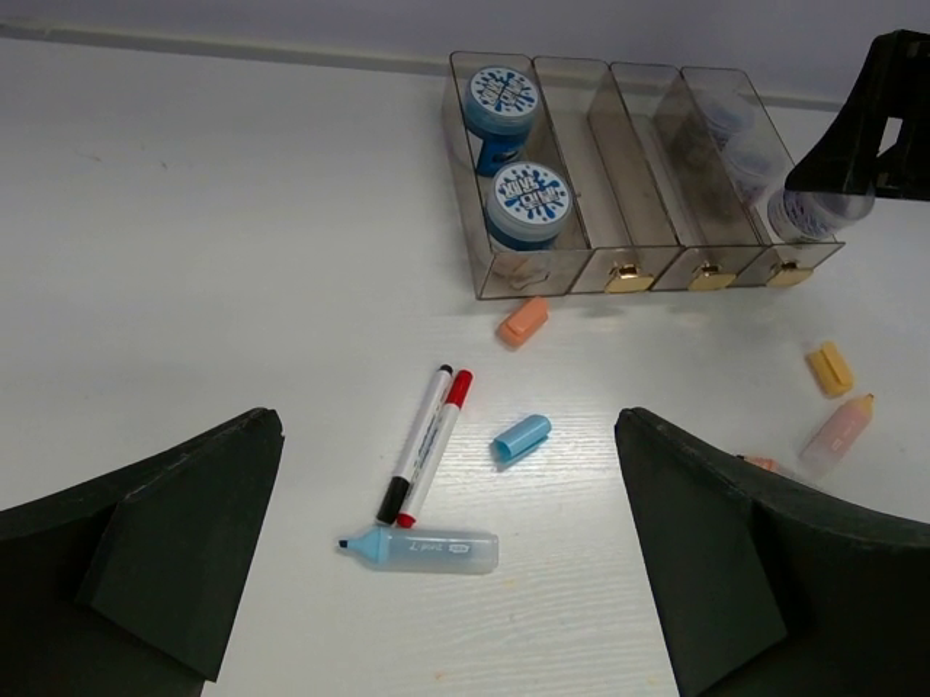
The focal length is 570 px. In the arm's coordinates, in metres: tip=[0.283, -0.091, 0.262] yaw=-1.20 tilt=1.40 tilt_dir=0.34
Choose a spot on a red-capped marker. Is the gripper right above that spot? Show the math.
Red-capped marker: at (451, 410)
Spot straight below the gripper: (390, 566)
Gap right in the picture ≈ 0.036 m
Gap up in the picture ≈ 0.107 m
Picture right, in the arm's axes = (cos(yaw), sin(yaw)) = (cos(-1.20), sin(-1.20)) = (0.362, -0.932)
Picture up, in the arm's axes = (-sin(yaw), cos(yaw)) = (0.932, 0.362)
Move = gap right × picture right + gap up × picture up = 0.036 × (0.362, -0.932) + 0.107 × (0.932, 0.362) = (0.113, 0.005) m
Goal = tip + move = (0.283, -0.091) + (0.113, 0.005) = (0.396, -0.086) m
Length of the move = √(0.113² + 0.005²) = 0.113 m
Lined up (within 0.02 m)? 0.113 ≥ 0.02, so no
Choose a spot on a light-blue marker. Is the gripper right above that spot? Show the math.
Light-blue marker: at (385, 548)
Spot straight below the gripper: (390, 566)
Gap right in the picture ≈ -0.005 m
Gap up in the picture ≈ 0.010 m
Picture right, in the arm's axes = (cos(yaw), sin(yaw)) = (cos(-1.20), sin(-1.20)) = (0.362, -0.932)
Picture up, in the arm's axes = (-sin(yaw), cos(yaw)) = (0.932, 0.362)
Move = gap right × picture right + gap up × picture up = -0.005 × (0.362, -0.932) + 0.010 × (0.932, 0.362) = (0.008, 0.008) m
Goal = tip + move = (0.283, -0.091) + (0.008, 0.008) = (0.291, -0.083) m
Length of the move = √(0.008² + 0.008²) = 0.011 m
Lined up (within 0.02 m)? 0.011 < 0.02, so yes
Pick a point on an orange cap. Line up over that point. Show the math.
Orange cap: at (525, 323)
Spot straight below the gripper: (390, 566)
Gap right in the picture ≈ 0.092 m
Gap up in the picture ≈ 0.181 m
Picture right, in the arm's axes = (cos(yaw), sin(yaw)) = (cos(-1.20), sin(-1.20)) = (0.362, -0.932)
Picture up, in the arm's axes = (-sin(yaw), cos(yaw)) = (0.932, 0.362)
Move = gap right × picture right + gap up × picture up = 0.092 × (0.362, -0.932) + 0.181 × (0.932, 0.362) = (0.202, -0.020) m
Goal = tip + move = (0.283, -0.091) + (0.202, -0.020) = (0.485, -0.111) m
Length of the move = √(0.202² + (-0.020)²) = 0.203 m
Already lined up (within 0.02 m)? 0.203 ≥ 0.02, so no
